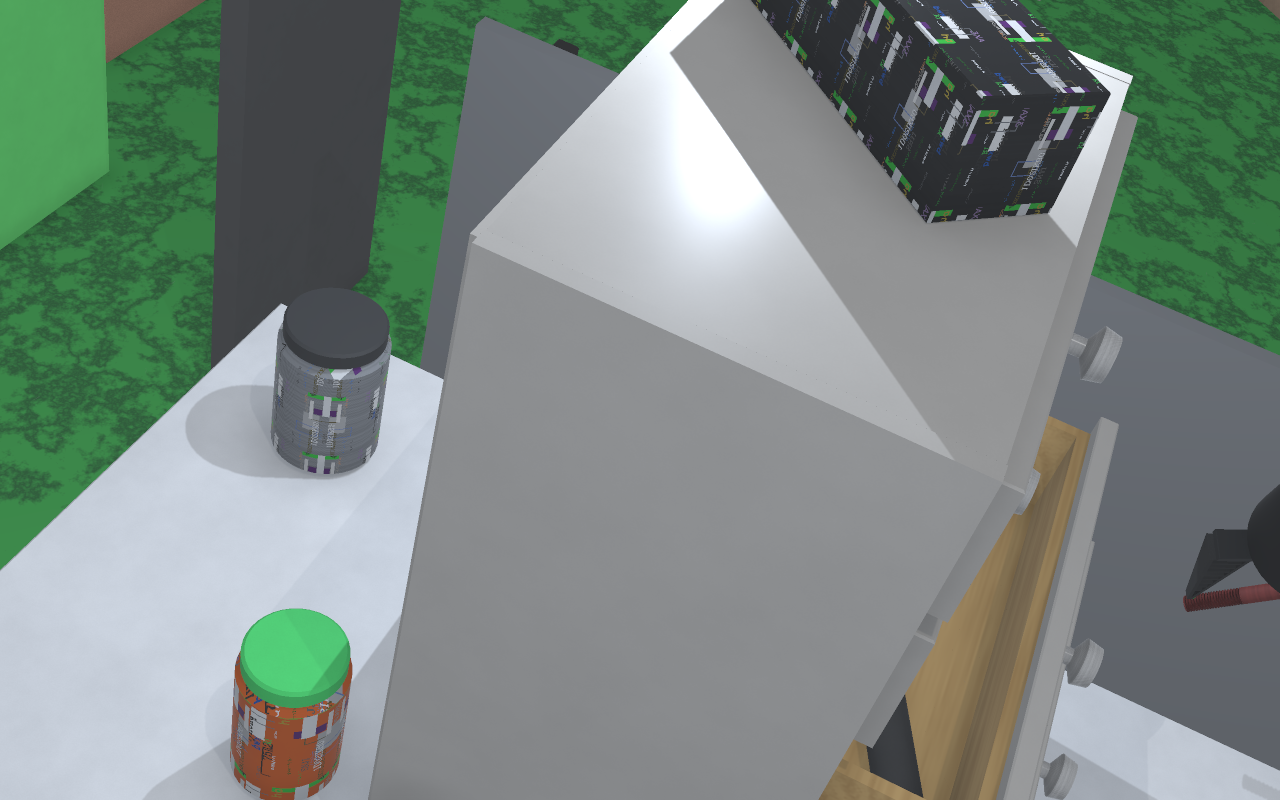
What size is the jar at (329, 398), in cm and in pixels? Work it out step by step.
Real size: about 14.1 cm
Edges: (324, 473), (338, 288)
Apparent size = sqrt((338 - 324)^2 + (473 - 288)^2) = 186 px
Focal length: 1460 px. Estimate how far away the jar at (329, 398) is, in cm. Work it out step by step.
Distance from the camera = focal length * real size / apparent size = 1460 * 14.1 / 186 = 110.7 cm
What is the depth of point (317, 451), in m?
1.086
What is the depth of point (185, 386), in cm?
231.6
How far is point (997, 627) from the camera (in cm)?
87.2
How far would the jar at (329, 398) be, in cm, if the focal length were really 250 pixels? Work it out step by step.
Distance from the camera = focal length * real size / apparent size = 250 * 14.1 / 186 = 19.0 cm
